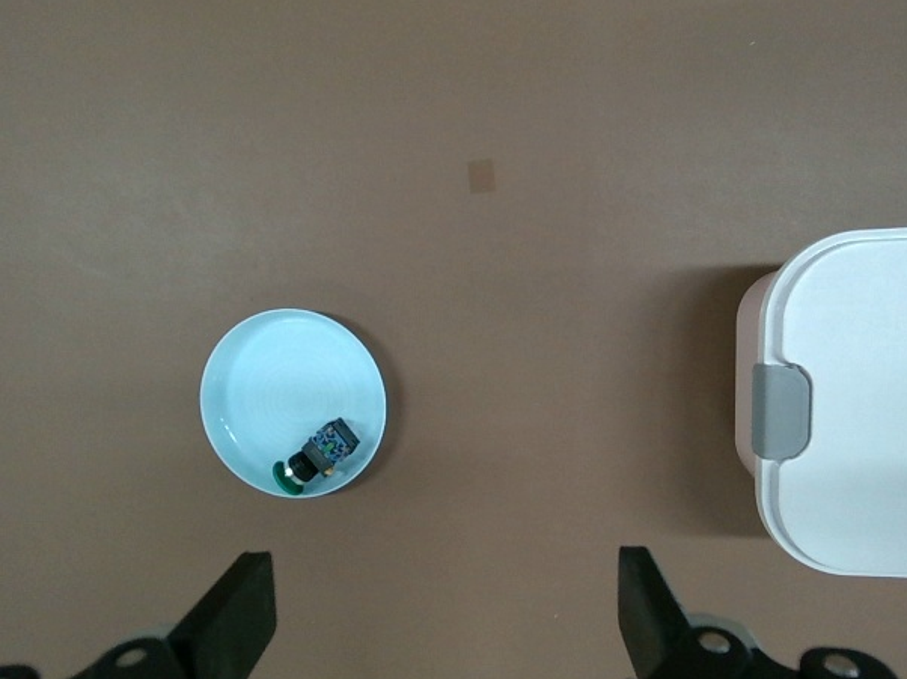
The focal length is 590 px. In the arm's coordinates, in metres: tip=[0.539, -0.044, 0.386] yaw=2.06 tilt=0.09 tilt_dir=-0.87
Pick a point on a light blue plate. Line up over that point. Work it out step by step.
Light blue plate: pixel (290, 372)
Going straight down, the gripper lands at: (513, 361)
Gap right in the picture ≈ -0.218 m
Gap up in the picture ≈ -0.009 m
Picture right, in the arm's axes = (cos(yaw), sin(yaw)) = (cos(2.06), sin(2.06)) = (-0.470, 0.883)
Picture up, in the arm's axes = (-sin(yaw), cos(yaw)) = (-0.883, -0.470)
Move = gap right × picture right + gap up × picture up = -0.218 × (-0.470, 0.883) + (-0.009) × (-0.883, -0.470) = (0.110, -0.188) m
New position = tip + move = (0.539, -0.044) + (0.110, -0.188) = (0.649, -0.232) m
Distance to move = √(0.110² + (-0.188)²) = 0.218 m
Lined up to begin with (within 0.02 m)? 0.218 ≥ 0.02, so no
